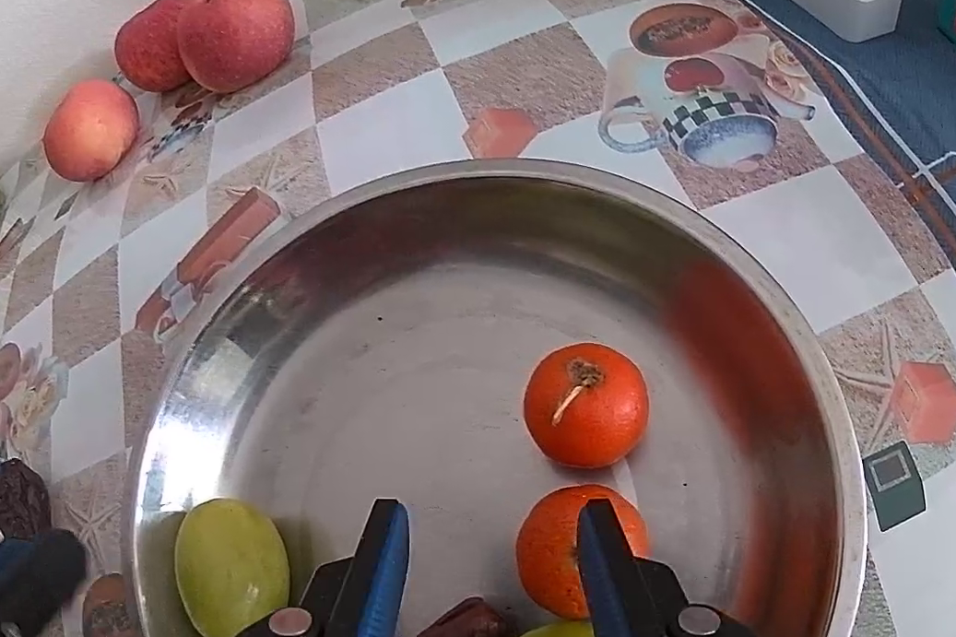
Compute the norm of the vector from the small orange at x=584, y=408 to the bowl at x=370, y=347. Answer in cm. No need to be exact.
Answer:
9
From the camera, how far is the bowl at x=370, y=347? Answer in cm. No need to be exact.
Answer:
21
I'd like the distance from the camera to the small orange at x=584, y=408. Answer in cm. No need to be exact.
Answer:
15
Determine the physical width of the small orange at x=584, y=408. Answer in cm. No need to be exact.
Answer:
3
